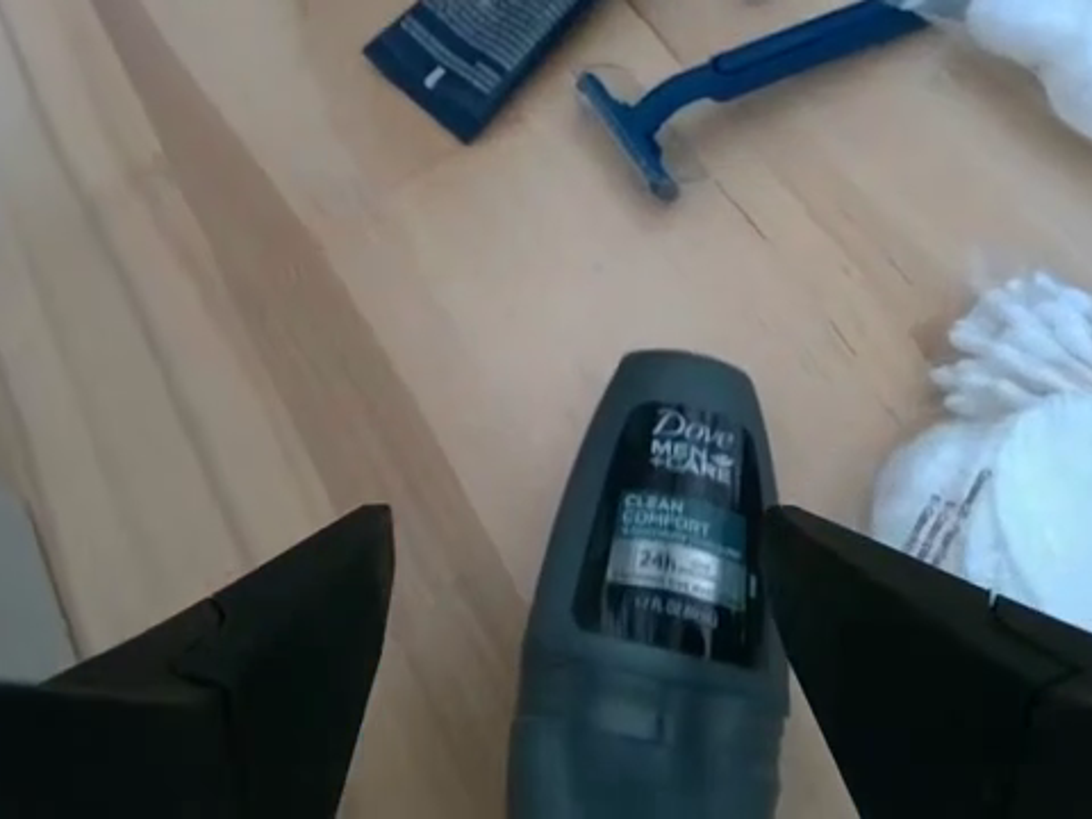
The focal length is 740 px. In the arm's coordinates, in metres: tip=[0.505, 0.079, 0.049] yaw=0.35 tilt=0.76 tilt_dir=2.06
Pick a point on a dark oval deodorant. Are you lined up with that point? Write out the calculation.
Dark oval deodorant: pixel (654, 667)
Going straight down, the gripper lands at: (588, 567)
Gap right in the image ≈ 0.010 m
Gap up in the image ≈ -0.017 m
Image right, in the arm's axes = (cos(yaw), sin(yaw)) = (cos(0.35), sin(0.35)) = (0.939, 0.343)
Image up, in the arm's axes = (-sin(yaw), cos(yaw)) = (-0.343, 0.939)
Move = gap right × image right + gap up × image up = 0.010 × (0.939, 0.343) + (-0.017) × (-0.343, 0.939) = (0.015, -0.013) m
New position = tip + move = (0.505, 0.079) + (0.015, -0.013) = (0.520, 0.066) m
Distance to move = √(0.015² + (-0.013)²) = 0.01985 m
Lined up (within 0.02 m)? 0.01985 < 0.02, so yes
